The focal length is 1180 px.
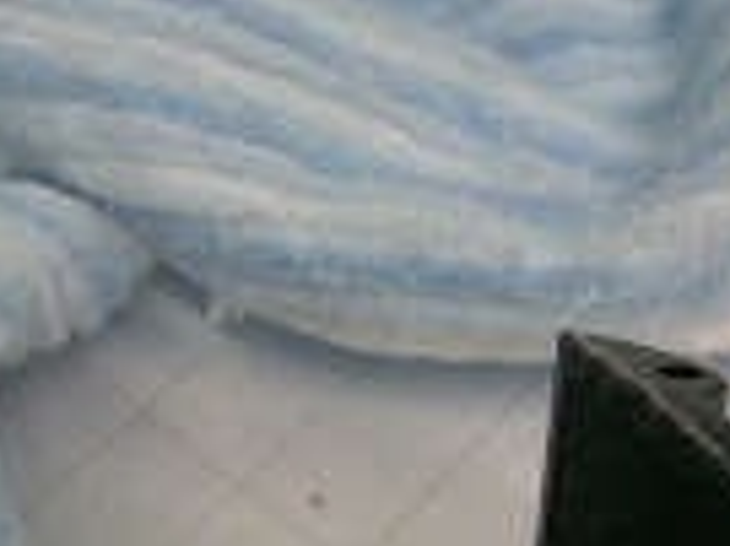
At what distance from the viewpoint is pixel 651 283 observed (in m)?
0.18

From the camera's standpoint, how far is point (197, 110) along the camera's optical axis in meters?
0.18

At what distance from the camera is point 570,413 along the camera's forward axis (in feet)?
0.34

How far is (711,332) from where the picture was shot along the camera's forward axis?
7.07 inches

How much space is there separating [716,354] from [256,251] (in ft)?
0.22

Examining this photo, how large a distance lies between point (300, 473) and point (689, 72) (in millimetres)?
100

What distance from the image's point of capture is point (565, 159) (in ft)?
0.66

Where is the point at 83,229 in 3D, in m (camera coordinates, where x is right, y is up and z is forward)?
(-0.041, 0.006, 0.170)

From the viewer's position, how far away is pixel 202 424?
0.17 m

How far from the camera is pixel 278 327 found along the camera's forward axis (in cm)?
18.0

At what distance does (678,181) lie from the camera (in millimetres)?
193

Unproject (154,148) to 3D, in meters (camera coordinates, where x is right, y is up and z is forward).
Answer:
(-0.032, 0.018, 0.174)

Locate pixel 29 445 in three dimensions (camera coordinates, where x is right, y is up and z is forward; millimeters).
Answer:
(-48, -25, 163)

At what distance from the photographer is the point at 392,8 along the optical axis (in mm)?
214

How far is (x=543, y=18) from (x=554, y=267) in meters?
0.06
